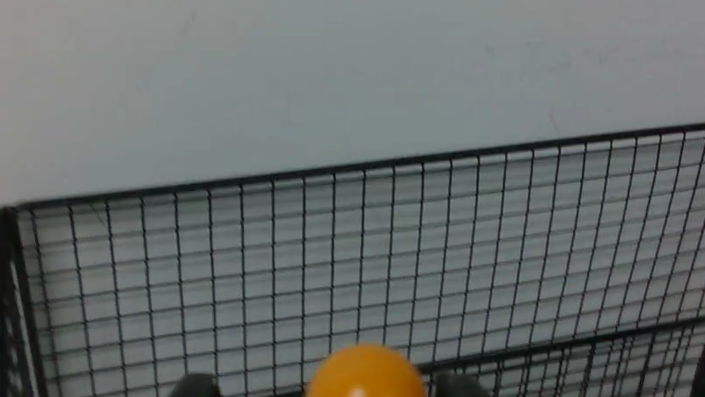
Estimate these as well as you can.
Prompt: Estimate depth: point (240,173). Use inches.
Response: Approximately 12.1 inches.

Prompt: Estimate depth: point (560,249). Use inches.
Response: Approximately 15.2 inches.

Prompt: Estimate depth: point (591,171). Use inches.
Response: Approximately 14.7 inches.

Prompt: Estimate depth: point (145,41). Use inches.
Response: Approximately 10.7 inches.

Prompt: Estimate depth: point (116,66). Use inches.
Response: Approximately 10.7 inches.

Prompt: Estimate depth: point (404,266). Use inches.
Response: Approximately 14.0 inches.

